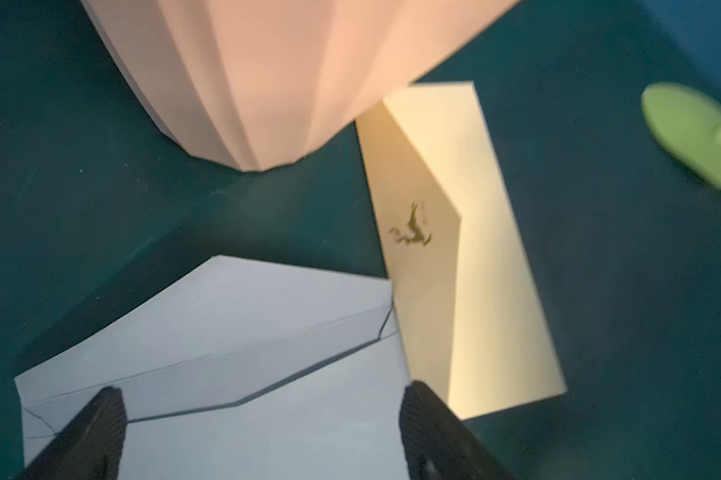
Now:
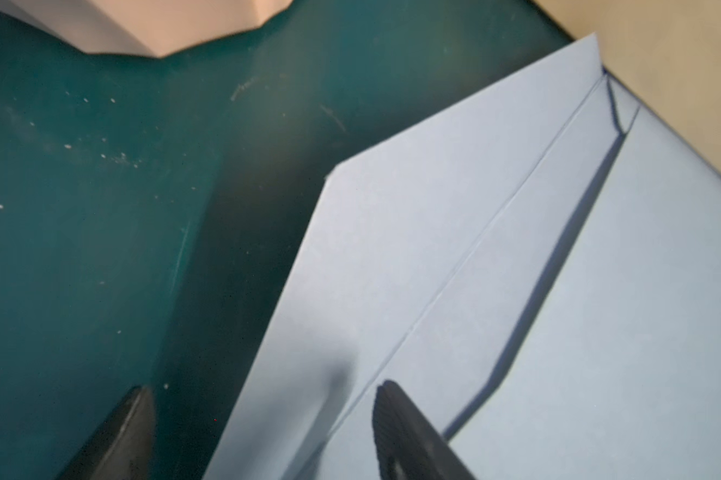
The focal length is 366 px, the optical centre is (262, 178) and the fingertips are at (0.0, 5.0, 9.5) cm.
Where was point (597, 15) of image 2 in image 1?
[398, 274]
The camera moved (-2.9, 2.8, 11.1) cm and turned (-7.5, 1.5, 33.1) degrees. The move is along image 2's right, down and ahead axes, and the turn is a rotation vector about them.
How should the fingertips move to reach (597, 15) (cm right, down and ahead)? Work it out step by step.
Match in image 1: (398, 274)
Lens distortion: small
With the camera's turn undone = (398, 274) rotated by (7.5, -1.5, -33.1) degrees = (403, 142)
Shift in x = 403 - 597 = -194 px
Pixels from centre = 403 - 262 = 141 px
Depth = (focal length * move right - pixels from centre * move ahead) / shift = (366 * (-2.9) - 141 * 11.1) / (-194) = (-1061.4 - 1565.1) / (-194) = -2626.5 / (-194) = 13.5 cm
Right of the camera ≈ 12.4 cm
Down from the camera ≈ -5.7 cm
From the fingertips = (right, down, depth) - fingertips = (12.4, -5.7, 13.5) - (0.0, 5.0, 9.5) = (12.4, -10.7, 4.0) cm
If I closed now, would that point be between the fingertips? no
